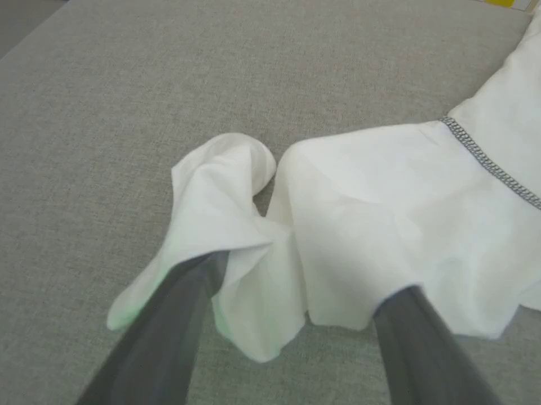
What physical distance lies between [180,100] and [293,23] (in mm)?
130

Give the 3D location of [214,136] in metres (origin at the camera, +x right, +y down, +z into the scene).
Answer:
(-0.037, -0.044, 0.182)

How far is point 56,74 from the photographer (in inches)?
8.75

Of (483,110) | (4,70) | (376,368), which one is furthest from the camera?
(4,70)

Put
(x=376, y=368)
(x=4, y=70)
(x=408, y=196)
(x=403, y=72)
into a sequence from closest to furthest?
(x=376, y=368)
(x=408, y=196)
(x=403, y=72)
(x=4, y=70)

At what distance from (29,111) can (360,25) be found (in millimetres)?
283

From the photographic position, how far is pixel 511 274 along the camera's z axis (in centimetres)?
14.2

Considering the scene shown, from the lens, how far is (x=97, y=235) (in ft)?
0.517

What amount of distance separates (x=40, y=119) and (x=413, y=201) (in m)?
0.265

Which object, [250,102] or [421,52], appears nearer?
[250,102]

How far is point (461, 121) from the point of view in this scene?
18.3 cm

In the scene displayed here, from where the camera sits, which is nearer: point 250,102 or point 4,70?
point 250,102

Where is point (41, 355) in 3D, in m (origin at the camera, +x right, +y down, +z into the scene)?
(-0.114, 0.077, 0.136)

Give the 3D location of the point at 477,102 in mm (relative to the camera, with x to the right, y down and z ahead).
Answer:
(148, -72, 187)

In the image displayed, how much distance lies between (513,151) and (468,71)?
7.9 centimetres

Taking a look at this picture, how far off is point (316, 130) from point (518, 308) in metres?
0.151

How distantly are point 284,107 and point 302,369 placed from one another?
0.521 ft

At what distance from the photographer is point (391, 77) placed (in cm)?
20.4

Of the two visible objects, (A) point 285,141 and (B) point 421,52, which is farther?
(B) point 421,52

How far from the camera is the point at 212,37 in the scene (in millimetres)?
233

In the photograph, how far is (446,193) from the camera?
0.540 feet

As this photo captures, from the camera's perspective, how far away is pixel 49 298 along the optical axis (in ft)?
0.477

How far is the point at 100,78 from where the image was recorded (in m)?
0.215
